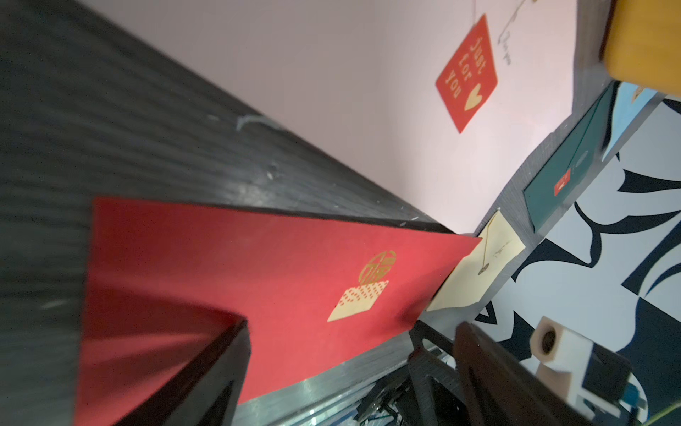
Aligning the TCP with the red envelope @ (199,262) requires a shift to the left.
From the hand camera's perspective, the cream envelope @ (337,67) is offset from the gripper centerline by 0.090 m up.
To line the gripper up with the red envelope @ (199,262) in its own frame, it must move 0.043 m up.
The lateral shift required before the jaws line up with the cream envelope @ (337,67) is 0.002 m to the left.
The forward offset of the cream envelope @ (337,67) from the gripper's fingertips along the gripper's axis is 0.010 m.
